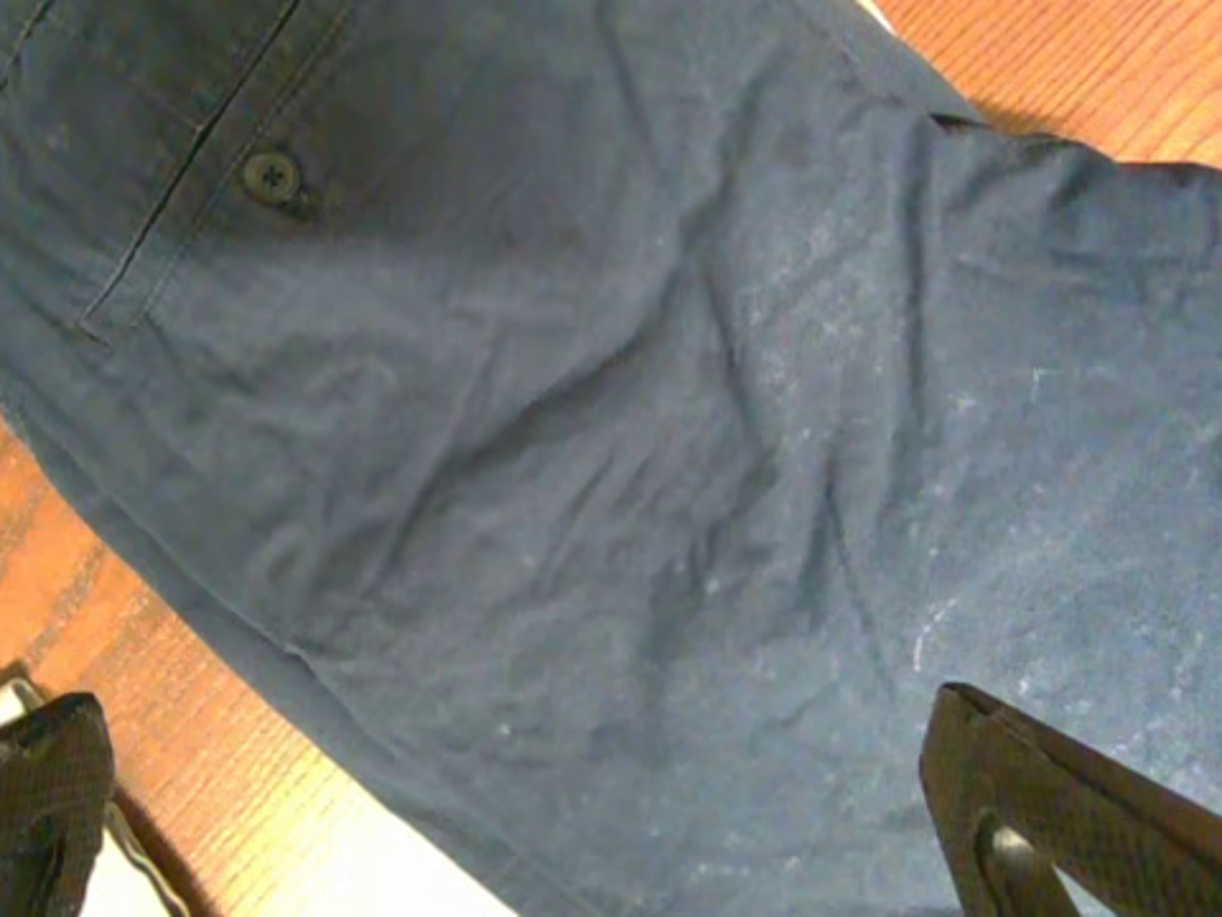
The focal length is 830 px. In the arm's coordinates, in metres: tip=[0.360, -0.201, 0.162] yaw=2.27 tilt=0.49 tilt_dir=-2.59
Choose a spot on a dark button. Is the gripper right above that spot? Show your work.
Dark button: at (271, 166)
Where the gripper would land: (469, 600)
Offset right in the image ≈ -0.059 m
Offset up in the image ≈ 0.124 m
Image right, in the arm's axes = (cos(yaw), sin(yaw)) = (cos(2.27), sin(2.27)) = (-0.644, 0.765)
Image up, in the arm's axes = (-sin(yaw), cos(yaw)) = (-0.765, -0.644)
Move = offset right × image right + offset up × image up = -0.059 × (-0.644, 0.765) + 0.124 × (-0.765, -0.644) = (-0.057, -0.125) m
Goal = tip + move = (0.360, -0.201) + (-0.057, -0.125) = (0.303, -0.326) m
Distance to move = √((-0.057)² + (-0.125)²) = 0.137 m
Lined up (within 0.02 m)? 0.137 ≥ 0.02, so no
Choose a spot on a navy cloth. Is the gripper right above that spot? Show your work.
Navy cloth: at (650, 398)
Where the gripper would land: (469, 600)
Offset right in the image ≈ 0.054 m
Offset up in the image ≈ 0.061 m
Image right, in the arm's axes = (cos(yaw), sin(yaw)) = (cos(2.27), sin(2.27)) = (-0.644, 0.765)
Image up, in the arm's axes = (-sin(yaw), cos(yaw)) = (-0.765, -0.644)
Move = offset right × image right + offset up × image up = 0.054 × (-0.644, 0.765) + 0.061 × (-0.765, -0.644) = (-0.081, 0.002) m
Goal = tip + move = (0.360, -0.201) + (-0.081, 0.002) = (0.279, -0.199) m
Distance to move = √((-0.081)² + 0.002²) = 0.081 m
Lined up (within 0.02 m)? 0.081 ≥ 0.02, so no
